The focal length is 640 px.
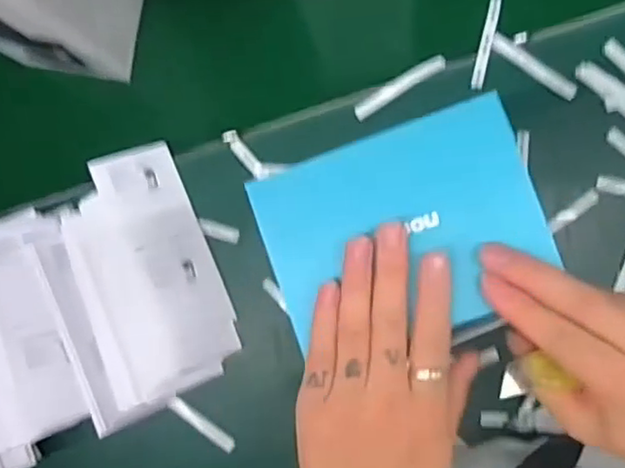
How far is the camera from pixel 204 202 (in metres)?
0.61

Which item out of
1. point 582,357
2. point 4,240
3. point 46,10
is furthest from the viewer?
point 4,240

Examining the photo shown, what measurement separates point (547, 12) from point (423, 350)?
1.940 ft

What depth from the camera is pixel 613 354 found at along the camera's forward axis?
0.31 metres

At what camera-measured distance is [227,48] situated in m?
0.77

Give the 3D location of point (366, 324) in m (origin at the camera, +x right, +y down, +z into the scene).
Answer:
(0.028, 0.048, 0.338)

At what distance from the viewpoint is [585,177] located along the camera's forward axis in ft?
1.85

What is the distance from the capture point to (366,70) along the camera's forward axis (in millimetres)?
803

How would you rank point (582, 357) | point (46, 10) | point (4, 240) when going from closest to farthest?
point (582, 357), point (46, 10), point (4, 240)

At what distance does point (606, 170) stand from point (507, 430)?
242mm

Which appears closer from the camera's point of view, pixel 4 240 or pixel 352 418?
pixel 352 418

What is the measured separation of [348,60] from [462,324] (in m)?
0.53

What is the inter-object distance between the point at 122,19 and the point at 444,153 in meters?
0.38

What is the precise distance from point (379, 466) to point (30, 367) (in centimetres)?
35.1

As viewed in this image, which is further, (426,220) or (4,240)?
(4,240)

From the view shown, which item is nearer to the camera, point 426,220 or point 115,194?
point 426,220

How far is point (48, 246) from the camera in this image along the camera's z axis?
570 mm

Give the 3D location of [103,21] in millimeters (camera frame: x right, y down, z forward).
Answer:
(-181, -184, 552)

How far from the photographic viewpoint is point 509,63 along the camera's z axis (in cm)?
57.0

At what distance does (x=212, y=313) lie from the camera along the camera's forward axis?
23.30 inches

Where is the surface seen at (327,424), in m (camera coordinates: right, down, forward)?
(0.008, 0.102, 0.340)

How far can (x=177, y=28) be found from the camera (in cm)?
73.0

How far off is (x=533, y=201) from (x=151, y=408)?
15.54 inches
